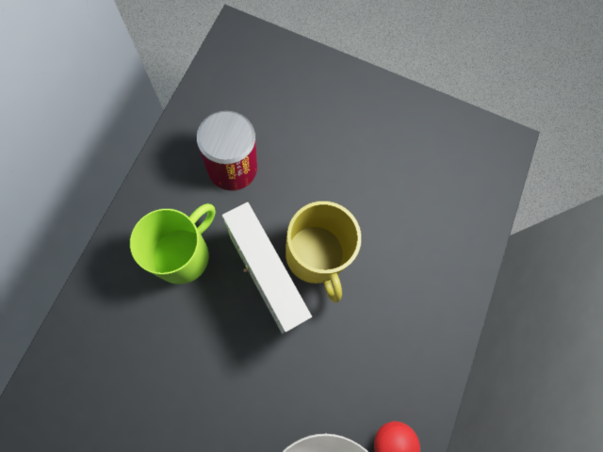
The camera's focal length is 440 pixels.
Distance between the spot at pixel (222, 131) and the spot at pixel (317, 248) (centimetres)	21 centimeters
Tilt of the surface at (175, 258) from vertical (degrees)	90 degrees
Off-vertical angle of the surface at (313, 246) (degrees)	90 degrees
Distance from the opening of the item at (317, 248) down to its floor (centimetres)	10 centimeters
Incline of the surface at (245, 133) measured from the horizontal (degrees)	0 degrees
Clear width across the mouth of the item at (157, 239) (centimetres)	8 centimeters
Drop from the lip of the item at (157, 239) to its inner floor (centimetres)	10 centimeters
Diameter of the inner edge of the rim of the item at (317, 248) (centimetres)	8 centimeters
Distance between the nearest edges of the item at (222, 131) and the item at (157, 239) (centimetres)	4 centimeters
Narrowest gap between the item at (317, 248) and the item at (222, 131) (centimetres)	10 centimeters
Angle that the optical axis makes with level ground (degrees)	75 degrees
